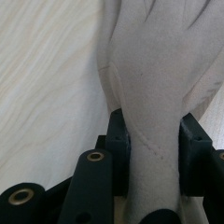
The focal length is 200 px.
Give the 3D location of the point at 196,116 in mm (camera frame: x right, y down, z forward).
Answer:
(49, 2, 112)

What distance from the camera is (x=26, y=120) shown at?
0.132 metres

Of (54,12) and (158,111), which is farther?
(54,12)

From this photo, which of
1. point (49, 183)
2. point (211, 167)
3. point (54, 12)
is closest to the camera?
point (211, 167)

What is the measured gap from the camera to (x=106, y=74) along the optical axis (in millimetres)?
127

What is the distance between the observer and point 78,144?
0.124m

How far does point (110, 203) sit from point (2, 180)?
9.2 centimetres

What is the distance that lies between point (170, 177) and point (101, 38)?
0.111m

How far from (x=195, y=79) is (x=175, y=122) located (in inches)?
1.22

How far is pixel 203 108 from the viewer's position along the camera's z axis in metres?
0.118

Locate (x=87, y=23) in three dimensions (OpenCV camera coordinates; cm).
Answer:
(-1.9, -6.9, 16.0)

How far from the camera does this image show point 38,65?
148 mm

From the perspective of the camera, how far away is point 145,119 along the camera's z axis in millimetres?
83

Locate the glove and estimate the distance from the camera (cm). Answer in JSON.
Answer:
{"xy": [153, 70], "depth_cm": 8.9}

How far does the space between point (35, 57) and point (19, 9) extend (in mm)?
50

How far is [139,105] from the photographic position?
0.280 ft

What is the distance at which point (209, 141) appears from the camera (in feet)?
0.240

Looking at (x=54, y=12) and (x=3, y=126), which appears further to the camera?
(x=54, y=12)
